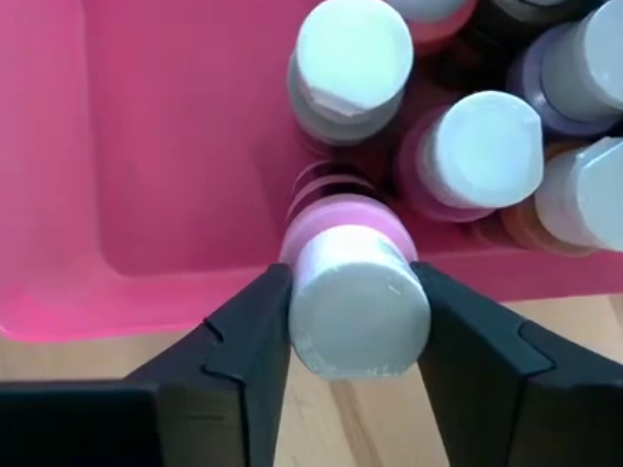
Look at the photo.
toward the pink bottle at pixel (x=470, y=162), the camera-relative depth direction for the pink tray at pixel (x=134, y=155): closer
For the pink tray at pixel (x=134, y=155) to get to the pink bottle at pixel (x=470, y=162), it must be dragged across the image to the right.
